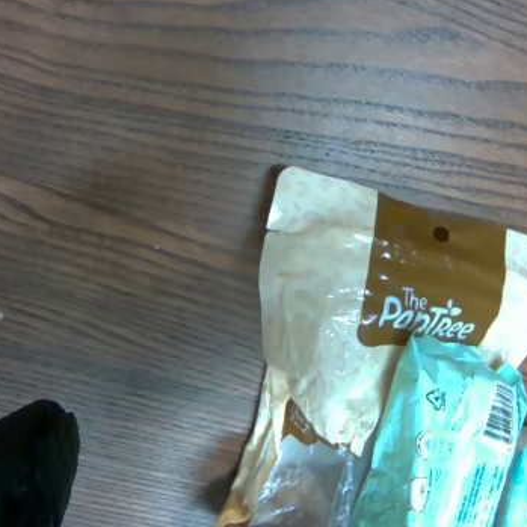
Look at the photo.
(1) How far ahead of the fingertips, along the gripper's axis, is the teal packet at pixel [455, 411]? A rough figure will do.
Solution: Approximately 8 cm
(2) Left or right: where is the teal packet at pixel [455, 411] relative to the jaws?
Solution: Right
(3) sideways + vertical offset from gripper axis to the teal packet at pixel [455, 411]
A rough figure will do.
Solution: 6 cm right; 7 cm down
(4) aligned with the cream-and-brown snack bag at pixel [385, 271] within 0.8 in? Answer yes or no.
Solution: No
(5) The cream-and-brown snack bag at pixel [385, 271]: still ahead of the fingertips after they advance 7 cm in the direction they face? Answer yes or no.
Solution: Yes
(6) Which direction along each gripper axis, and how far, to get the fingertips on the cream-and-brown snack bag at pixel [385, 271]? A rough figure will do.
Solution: 3 cm right; 2 cm down; 11 cm forward
